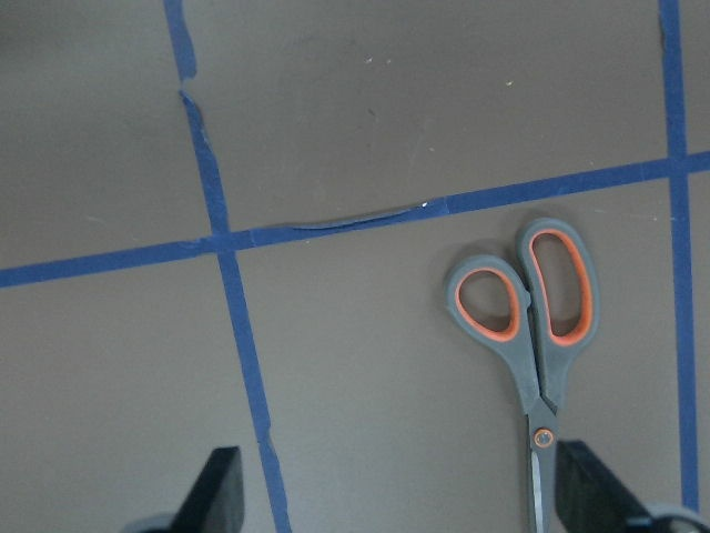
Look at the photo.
1. For this image, is the spot at column 630, row 163 less than 40 cm away from the camera? Yes or no?
Yes
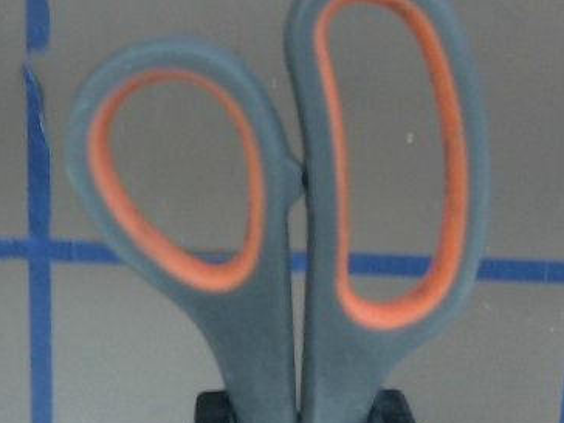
2. For this image, is the spot at column 419, row 403 less than 20 cm away from the camera? Yes or no?
No
